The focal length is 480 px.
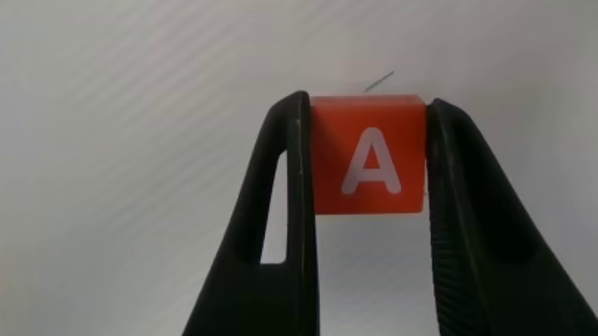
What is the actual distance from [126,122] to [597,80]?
0.164m

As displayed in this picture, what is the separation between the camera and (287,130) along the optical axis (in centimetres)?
11.1

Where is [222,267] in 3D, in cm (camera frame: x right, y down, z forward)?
(-1.2, 1.6, 8.1)

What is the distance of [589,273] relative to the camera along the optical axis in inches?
7.13

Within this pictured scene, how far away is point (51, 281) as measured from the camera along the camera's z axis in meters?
0.189

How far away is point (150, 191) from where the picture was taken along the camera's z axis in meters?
0.176

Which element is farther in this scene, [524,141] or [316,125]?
[524,141]

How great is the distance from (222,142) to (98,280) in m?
0.073

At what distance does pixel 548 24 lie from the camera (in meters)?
0.153

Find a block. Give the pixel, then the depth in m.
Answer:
[367,156], 0.121 m

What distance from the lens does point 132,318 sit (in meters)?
0.193

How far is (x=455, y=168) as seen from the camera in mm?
95

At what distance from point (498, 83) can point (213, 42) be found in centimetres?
9.8

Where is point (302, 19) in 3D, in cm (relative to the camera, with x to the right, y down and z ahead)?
(0.1, -4.9, 15.5)

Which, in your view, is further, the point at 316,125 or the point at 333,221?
the point at 333,221

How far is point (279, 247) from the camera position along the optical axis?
0.182 m

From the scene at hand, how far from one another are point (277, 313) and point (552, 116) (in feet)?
0.442

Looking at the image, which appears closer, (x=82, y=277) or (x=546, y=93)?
(x=546, y=93)
